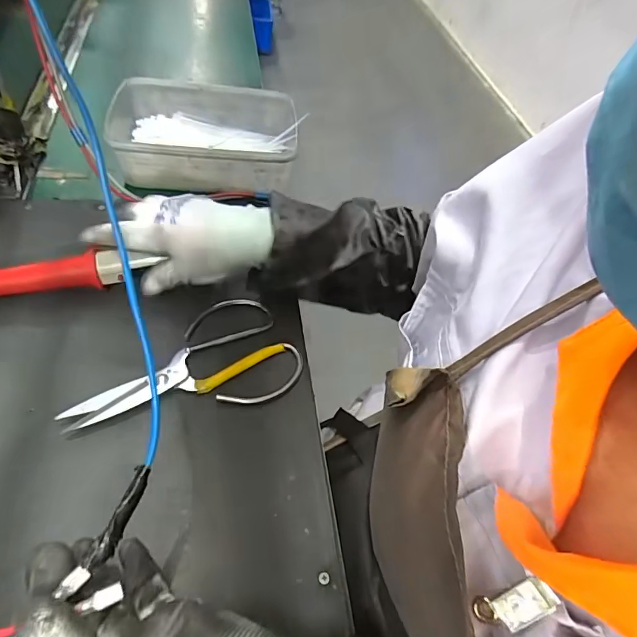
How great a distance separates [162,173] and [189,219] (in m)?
0.197

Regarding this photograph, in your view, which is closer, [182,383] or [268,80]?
[182,383]

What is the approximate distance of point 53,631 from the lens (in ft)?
0.594

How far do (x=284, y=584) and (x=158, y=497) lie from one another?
0.111 meters

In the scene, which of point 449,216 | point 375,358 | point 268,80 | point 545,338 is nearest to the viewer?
point 545,338

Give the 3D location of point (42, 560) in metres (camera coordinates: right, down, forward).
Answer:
(-0.134, 0.118, 0.205)

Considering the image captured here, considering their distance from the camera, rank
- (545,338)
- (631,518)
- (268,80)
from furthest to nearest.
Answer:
(268,80) → (545,338) → (631,518)

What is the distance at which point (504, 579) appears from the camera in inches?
7.19

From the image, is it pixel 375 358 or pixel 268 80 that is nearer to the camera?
pixel 375 358

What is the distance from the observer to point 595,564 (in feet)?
0.460

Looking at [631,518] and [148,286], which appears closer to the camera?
[631,518]

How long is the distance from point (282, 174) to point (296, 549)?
40.5 centimetres

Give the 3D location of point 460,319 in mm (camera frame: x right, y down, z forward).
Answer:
(80, 0, 239)

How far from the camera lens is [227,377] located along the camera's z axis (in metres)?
0.387

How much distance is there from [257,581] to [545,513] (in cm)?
21.1

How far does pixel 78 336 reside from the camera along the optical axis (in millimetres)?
386

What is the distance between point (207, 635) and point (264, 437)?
0.159 metres

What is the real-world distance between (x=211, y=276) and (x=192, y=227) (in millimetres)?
44

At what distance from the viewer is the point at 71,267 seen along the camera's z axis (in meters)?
0.406

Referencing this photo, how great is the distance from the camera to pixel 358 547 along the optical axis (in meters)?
0.325

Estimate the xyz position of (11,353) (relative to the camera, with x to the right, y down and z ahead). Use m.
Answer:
(-0.271, 0.031, 0.372)

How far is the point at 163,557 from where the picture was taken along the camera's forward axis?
298 mm

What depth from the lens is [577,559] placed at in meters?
0.145
